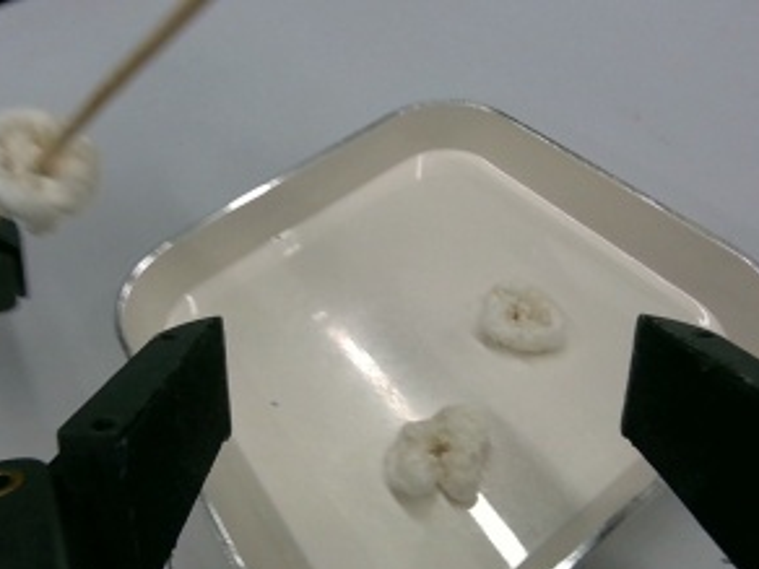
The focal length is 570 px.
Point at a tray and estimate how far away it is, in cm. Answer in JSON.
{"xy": [344, 266], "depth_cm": 19.1}
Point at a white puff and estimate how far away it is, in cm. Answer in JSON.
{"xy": [27, 196], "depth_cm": 11.2}
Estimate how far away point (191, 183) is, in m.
0.24
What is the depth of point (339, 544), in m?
0.14
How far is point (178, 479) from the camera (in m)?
0.07
